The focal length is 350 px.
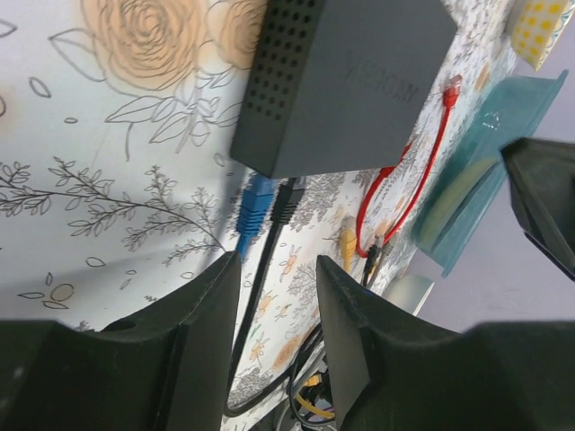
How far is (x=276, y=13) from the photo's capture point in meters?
0.128

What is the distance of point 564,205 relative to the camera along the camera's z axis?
18.7 centimetres

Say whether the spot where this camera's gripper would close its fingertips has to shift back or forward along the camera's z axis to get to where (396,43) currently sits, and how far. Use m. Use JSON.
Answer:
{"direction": "forward", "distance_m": 0.022}

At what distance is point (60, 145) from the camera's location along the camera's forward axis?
9.7cm

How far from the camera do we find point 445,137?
46.4 centimetres

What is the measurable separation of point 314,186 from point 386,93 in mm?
72

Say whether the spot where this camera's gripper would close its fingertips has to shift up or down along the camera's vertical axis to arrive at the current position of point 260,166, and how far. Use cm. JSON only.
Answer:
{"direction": "up", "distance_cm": 3.9}

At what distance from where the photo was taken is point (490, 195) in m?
0.528

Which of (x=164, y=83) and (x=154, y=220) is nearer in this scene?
(x=164, y=83)

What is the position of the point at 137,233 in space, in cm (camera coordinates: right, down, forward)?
(-5.4, 0.5, 13.4)

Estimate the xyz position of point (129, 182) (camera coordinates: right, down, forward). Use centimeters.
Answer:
(-5.2, -1.2, 12.0)

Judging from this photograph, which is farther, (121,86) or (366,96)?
(366,96)

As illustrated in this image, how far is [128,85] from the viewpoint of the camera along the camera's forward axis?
104 mm

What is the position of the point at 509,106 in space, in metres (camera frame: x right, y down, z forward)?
(0.361, -0.177, 0.548)

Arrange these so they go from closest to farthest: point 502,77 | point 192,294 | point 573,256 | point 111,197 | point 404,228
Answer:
1. point 192,294
2. point 111,197
3. point 573,256
4. point 404,228
5. point 502,77

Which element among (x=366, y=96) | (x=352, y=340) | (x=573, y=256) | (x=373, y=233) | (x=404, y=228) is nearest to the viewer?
(x=352, y=340)

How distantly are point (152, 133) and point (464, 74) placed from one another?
15.69 inches

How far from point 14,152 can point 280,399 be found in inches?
16.82

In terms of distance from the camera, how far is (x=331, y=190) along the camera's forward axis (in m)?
0.257

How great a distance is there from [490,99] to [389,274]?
33.0cm

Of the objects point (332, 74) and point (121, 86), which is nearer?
point (121, 86)

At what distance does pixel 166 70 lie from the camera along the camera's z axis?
11.2 centimetres

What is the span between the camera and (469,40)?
34.9 cm

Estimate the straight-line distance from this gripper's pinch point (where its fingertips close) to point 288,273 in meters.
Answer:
0.119

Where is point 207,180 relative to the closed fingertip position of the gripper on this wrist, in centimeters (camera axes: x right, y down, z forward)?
(-3.0, -3.4, 0.1)

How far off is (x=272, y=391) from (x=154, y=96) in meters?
0.342
